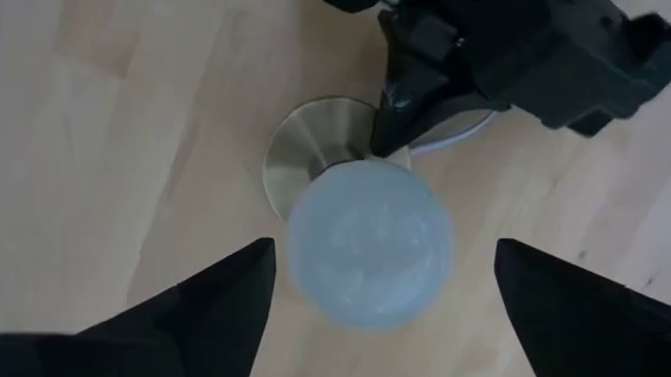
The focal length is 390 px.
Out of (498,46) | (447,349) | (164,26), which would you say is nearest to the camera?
(498,46)

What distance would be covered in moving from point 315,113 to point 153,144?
4.22 inches

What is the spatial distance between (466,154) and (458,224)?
0.052 m

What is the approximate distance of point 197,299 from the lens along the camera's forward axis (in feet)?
0.231

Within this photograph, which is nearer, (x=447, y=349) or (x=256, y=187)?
(x=256, y=187)

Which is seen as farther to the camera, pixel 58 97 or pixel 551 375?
pixel 58 97

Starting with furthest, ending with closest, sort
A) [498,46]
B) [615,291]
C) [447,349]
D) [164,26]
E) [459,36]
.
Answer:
[447,349] → [164,26] → [459,36] → [498,46] → [615,291]

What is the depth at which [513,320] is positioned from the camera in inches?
3.73

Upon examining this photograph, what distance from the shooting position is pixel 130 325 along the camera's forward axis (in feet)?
0.202

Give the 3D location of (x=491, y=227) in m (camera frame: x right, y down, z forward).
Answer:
(0.117, 0.029, 0.286)

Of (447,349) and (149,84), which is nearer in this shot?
(149,84)

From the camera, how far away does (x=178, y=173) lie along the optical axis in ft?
0.847

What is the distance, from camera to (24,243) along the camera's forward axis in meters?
0.261

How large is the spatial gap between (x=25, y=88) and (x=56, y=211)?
79 mm

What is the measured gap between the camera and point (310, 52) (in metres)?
0.245

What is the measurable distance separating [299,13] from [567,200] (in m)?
0.235

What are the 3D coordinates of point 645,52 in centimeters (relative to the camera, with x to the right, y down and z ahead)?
(10.7, -4.7, 12.7)

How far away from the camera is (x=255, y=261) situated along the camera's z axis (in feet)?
0.297

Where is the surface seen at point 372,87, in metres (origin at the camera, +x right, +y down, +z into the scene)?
(0.025, -0.067, 0.254)

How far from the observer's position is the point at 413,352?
30.9 cm

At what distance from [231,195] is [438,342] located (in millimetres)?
199

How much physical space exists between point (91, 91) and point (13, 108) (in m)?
0.048

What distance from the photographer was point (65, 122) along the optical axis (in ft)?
0.802
